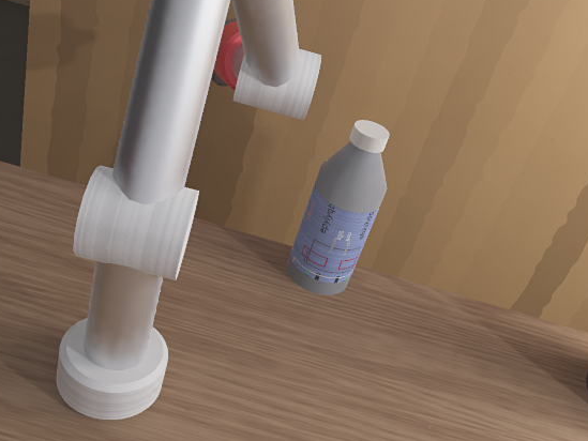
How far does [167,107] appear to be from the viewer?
37.3 cm

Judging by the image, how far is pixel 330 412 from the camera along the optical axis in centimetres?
51.7

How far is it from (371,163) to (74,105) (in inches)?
21.46

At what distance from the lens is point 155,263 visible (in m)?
0.391

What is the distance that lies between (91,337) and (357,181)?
0.797 feet

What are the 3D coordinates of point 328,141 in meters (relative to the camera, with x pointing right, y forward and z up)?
(0.047, 0.942, 0.107)

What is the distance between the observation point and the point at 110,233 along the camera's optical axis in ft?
1.252

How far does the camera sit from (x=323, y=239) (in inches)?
23.37

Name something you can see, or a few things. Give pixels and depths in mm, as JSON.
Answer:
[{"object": "bottle", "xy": [341, 212], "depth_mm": 576}]

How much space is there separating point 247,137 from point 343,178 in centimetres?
40.7

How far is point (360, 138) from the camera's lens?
0.556 metres

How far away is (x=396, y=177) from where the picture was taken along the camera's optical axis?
0.960 metres

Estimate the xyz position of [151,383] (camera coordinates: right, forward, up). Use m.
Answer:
(-0.094, 0.455, -0.107)

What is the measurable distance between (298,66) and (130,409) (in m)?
0.278

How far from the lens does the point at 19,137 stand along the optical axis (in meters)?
2.036
